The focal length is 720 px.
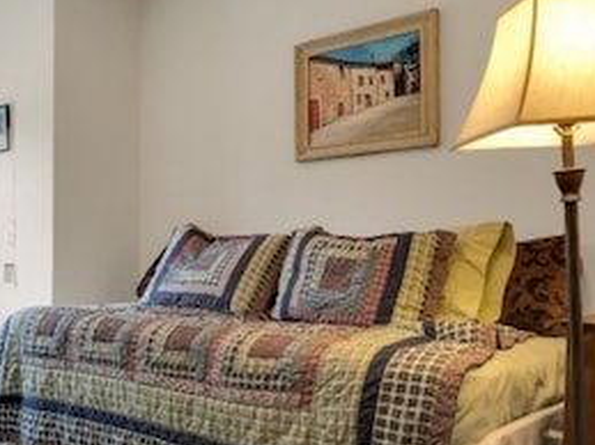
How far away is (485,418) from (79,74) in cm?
267

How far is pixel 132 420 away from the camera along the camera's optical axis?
2.42 m

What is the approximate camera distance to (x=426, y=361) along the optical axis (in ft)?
6.23

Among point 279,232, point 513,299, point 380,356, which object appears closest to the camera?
point 380,356

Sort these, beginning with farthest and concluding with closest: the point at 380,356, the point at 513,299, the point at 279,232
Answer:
the point at 279,232 > the point at 513,299 > the point at 380,356

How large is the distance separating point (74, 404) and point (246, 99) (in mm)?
1712

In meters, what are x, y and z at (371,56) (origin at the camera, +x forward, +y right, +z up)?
(3.18, 0.28, 0.69)

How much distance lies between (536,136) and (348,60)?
135 centimetres

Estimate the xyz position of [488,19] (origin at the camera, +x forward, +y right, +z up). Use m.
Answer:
(2.93, 0.67, 0.75)

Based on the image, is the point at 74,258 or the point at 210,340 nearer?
the point at 210,340

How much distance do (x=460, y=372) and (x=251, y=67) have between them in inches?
83.1

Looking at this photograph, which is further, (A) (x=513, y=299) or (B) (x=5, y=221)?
(B) (x=5, y=221)

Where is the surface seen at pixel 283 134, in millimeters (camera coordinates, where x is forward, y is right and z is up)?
(3435, -84, 411)

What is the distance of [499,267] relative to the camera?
104 inches

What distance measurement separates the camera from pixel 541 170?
2.80m

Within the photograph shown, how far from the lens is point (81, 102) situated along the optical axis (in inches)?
143

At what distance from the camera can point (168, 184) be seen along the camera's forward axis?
381 cm

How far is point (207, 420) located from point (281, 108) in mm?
1690

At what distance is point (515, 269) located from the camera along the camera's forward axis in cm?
270

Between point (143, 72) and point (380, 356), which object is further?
point (143, 72)

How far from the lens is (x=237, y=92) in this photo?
358 cm

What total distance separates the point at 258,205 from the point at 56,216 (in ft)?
3.35

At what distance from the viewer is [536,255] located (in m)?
2.70
